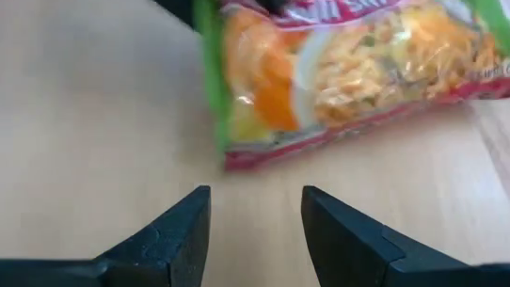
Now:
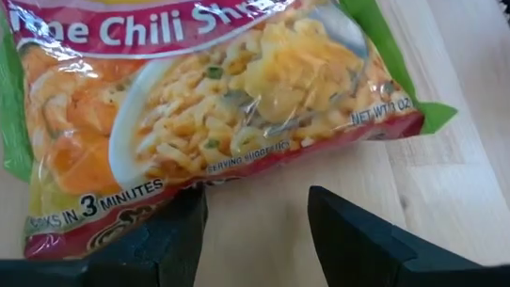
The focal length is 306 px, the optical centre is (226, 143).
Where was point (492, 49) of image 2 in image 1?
out of view
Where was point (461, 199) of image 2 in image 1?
out of view
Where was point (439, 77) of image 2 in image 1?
out of view
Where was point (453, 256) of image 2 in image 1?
on the gripper
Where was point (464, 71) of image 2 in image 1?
out of view
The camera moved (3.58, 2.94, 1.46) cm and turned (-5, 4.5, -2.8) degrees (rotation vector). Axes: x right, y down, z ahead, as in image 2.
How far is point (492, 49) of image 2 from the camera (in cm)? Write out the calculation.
Same point in image 1: out of view, so can't triangulate
Depth by eye ≈ 15.0 cm
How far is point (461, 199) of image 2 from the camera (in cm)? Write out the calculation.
Same point in image 1: out of view, so can't triangulate
Depth by eye ≈ 12.2 cm
